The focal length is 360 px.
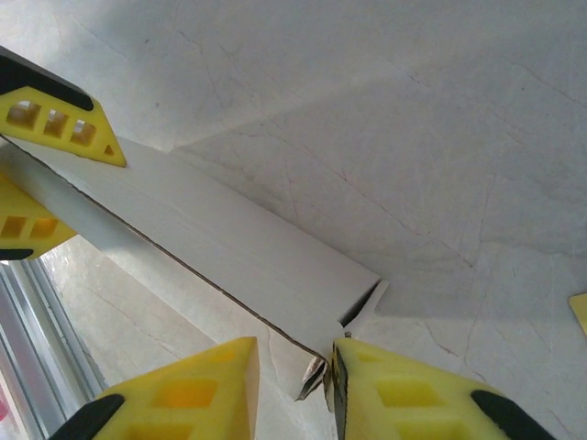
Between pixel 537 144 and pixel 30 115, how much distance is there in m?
0.260

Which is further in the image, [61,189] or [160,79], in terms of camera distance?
[160,79]

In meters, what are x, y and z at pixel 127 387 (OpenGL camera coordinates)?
(-0.030, -0.031, -0.067)

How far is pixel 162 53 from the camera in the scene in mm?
305

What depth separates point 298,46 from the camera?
0.877 feet

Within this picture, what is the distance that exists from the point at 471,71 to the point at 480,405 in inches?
8.97

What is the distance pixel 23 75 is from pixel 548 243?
26.7cm

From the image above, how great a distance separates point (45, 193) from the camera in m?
0.149

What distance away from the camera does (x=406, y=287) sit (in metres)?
0.230

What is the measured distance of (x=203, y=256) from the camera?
0.121 metres

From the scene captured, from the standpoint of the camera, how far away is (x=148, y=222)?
0.421 ft

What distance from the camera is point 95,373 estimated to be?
29.9 centimetres

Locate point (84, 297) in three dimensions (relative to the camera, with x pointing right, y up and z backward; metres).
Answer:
(-0.176, -0.066, -0.309)

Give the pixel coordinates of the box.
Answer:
(230, 248)

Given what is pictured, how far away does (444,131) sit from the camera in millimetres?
231

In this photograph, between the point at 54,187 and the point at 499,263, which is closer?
the point at 54,187

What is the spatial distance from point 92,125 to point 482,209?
218mm
